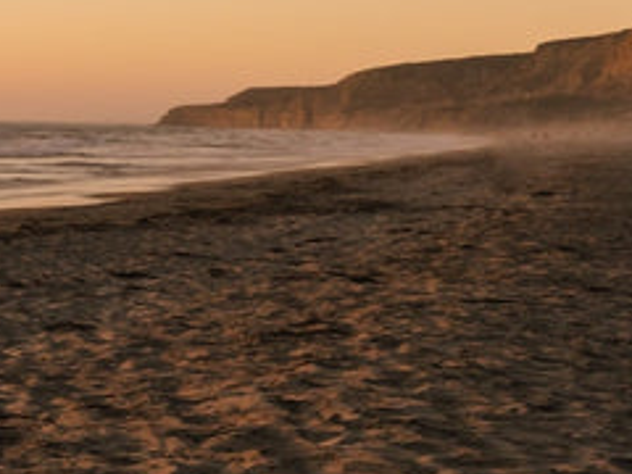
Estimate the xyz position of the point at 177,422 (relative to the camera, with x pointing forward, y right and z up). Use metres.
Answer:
(7.99, -0.73, -0.95)

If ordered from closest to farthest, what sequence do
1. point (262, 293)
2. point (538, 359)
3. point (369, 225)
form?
point (538, 359) < point (262, 293) < point (369, 225)

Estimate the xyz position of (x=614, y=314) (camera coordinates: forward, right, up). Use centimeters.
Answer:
(1260, 200, -57)

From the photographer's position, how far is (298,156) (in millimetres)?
73620

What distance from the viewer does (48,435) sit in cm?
751

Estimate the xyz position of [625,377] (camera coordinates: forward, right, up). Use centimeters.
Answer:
(987, 162, -81)

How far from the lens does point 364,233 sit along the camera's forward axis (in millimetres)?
21052

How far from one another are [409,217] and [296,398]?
15.8 meters

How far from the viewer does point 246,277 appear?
49.3ft

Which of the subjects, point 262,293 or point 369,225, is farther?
point 369,225

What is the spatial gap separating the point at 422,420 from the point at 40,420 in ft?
6.24

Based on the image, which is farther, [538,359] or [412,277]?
[412,277]

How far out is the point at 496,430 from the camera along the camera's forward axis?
26.6 feet

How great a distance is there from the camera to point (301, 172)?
159 ft

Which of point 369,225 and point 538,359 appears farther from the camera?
point 369,225

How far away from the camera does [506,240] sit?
62.4 feet

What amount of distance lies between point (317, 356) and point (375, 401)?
1509 mm

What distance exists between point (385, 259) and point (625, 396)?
7863 millimetres

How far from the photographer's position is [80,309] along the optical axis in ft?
40.6

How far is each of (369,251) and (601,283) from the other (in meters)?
3.86

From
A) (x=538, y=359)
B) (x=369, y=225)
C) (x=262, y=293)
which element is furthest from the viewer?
(x=369, y=225)

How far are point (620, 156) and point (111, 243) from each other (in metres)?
41.9

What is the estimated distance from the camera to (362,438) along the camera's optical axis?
7757 millimetres
